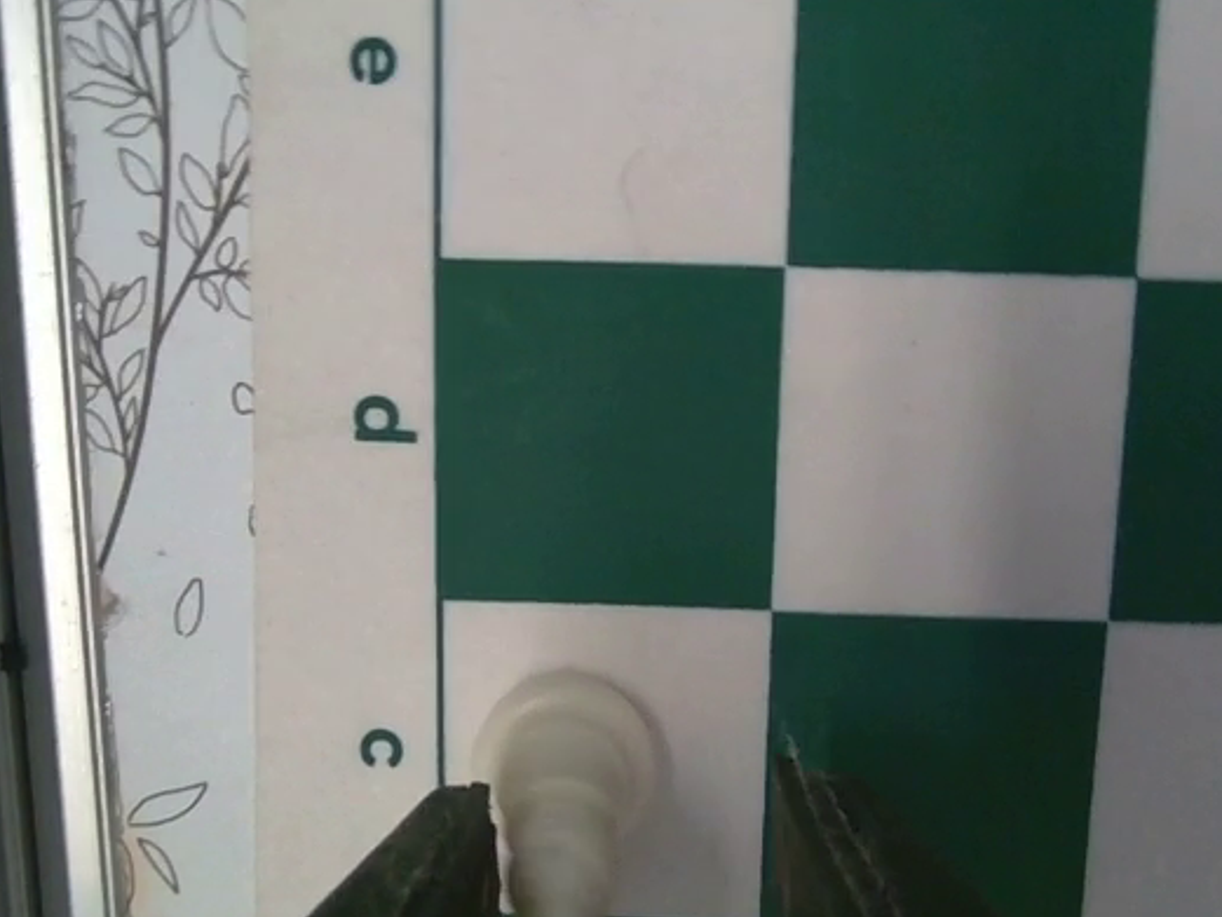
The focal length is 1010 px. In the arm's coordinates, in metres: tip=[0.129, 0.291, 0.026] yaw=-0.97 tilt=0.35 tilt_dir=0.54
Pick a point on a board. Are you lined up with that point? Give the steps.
Board: pixel (939, 301)
Going straight down, the gripper lands at: (654, 767)
Offset right in the picture ≈ 0.031 m
Offset up in the picture ≈ 0.052 m
Picture right, in the arm's axes = (cos(yaw), sin(yaw)) = (cos(-0.97), sin(-0.97)) = (0.565, -0.825)
Picture up, in the arm's axes = (-sin(yaw), cos(yaw)) = (0.825, 0.565)
Move = offset right * picture right + offset up * picture up = 0.031 * (0.565, -0.825) + 0.052 * (0.825, 0.565) = (0.060, 0.004) m
New position = tip + move = (0.129, 0.291) + (0.060, 0.004) = (0.189, 0.295) m
Length of the move = sqrt(0.060^2 + 0.004^2) = 0.060 m
Lined up (within 0.02 m)? 0.060 >= 0.02, so no
